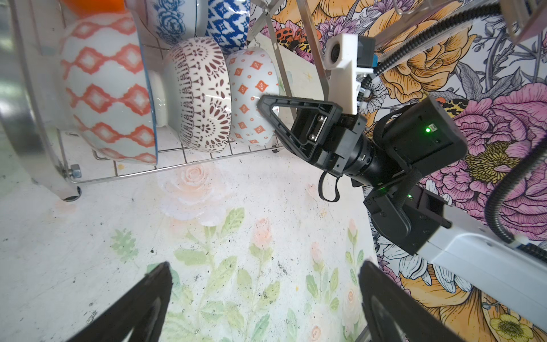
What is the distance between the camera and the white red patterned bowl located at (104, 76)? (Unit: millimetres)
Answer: About 116 millimeters.
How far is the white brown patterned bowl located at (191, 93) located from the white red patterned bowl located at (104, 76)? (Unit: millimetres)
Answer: About 59 millimeters.
